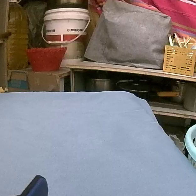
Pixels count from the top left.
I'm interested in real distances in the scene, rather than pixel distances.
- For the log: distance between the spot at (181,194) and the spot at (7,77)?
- 1004mm
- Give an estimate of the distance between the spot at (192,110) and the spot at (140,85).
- 303mm
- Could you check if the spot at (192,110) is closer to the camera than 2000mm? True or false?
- true
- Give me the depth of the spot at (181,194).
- 210mm
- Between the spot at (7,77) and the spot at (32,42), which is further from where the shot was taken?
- the spot at (32,42)
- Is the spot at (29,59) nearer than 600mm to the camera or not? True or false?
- false
